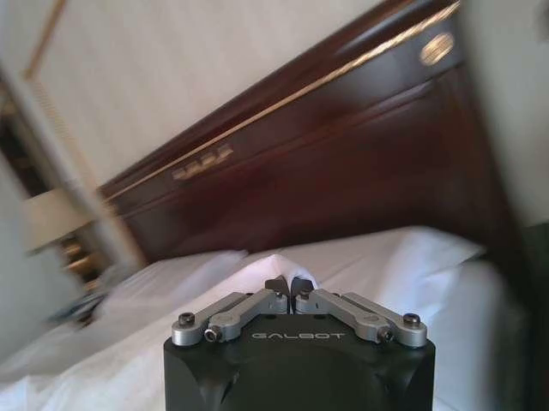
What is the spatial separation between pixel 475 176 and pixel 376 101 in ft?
0.96

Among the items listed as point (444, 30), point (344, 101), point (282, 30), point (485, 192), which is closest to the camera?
point (444, 30)

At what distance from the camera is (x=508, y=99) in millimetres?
786

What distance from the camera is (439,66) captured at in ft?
2.35

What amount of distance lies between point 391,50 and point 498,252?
1.774 ft

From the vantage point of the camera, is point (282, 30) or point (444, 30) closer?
point (444, 30)

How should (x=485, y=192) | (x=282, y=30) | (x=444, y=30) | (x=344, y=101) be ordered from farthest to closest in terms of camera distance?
(x=282, y=30) → (x=344, y=101) → (x=485, y=192) → (x=444, y=30)

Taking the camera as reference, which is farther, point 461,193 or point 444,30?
point 461,193

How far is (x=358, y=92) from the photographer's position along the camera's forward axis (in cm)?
84.2

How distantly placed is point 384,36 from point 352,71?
0.344 feet

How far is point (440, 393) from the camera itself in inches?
19.89

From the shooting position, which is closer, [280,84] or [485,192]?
[485,192]

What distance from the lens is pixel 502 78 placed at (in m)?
0.78

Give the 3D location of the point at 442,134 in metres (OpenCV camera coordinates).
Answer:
(0.394, -0.168, 0.769)

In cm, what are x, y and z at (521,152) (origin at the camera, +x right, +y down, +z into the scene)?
(60.9, -13.4, 81.0)

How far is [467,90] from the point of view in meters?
0.72

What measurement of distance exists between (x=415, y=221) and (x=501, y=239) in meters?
0.20

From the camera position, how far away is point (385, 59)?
0.78 metres

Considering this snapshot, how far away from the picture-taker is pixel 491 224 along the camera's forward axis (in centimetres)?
78.8

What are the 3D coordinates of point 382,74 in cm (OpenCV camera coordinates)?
(26.4, -31.6, 79.3)

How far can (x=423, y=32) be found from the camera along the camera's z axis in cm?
70.4

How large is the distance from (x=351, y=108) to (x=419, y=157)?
21.1 centimetres

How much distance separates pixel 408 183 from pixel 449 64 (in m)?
0.29
